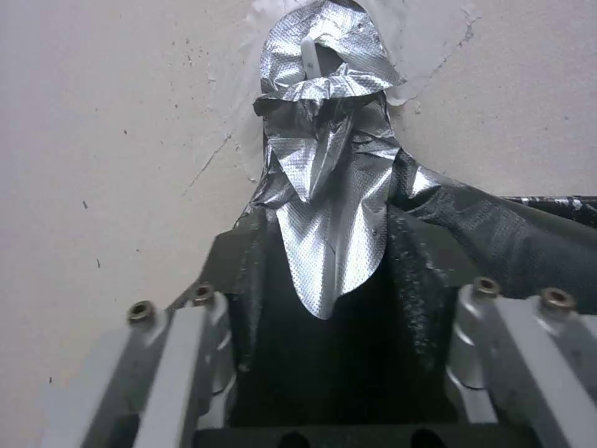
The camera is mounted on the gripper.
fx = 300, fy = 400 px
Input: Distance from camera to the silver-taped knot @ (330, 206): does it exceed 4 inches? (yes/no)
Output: yes
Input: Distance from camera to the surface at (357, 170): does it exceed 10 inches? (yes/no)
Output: no
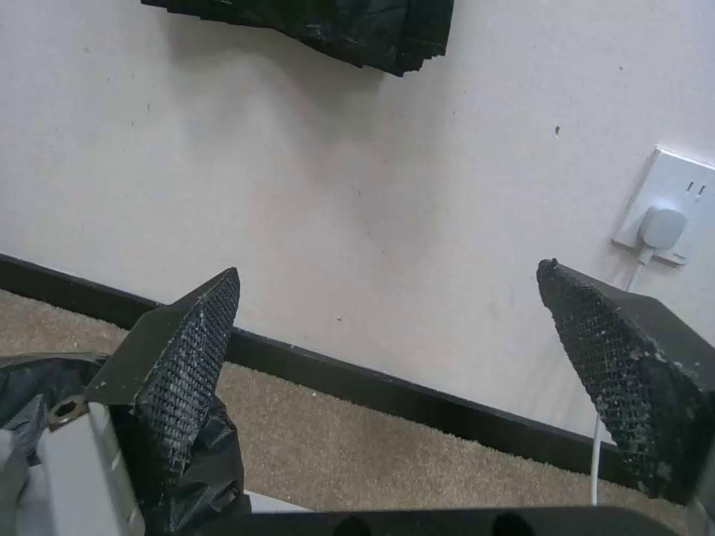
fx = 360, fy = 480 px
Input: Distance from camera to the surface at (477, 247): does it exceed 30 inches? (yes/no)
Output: no
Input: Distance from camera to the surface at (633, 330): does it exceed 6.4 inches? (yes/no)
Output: no
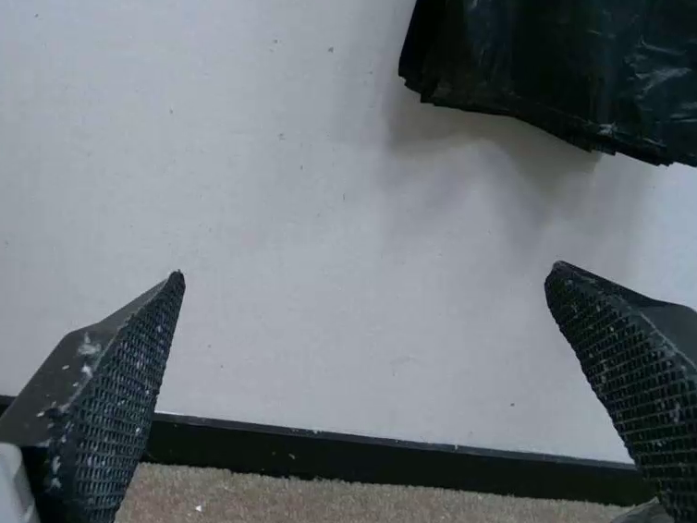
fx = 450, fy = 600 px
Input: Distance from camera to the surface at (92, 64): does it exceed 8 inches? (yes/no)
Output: yes
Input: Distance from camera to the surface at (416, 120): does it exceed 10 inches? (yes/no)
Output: yes
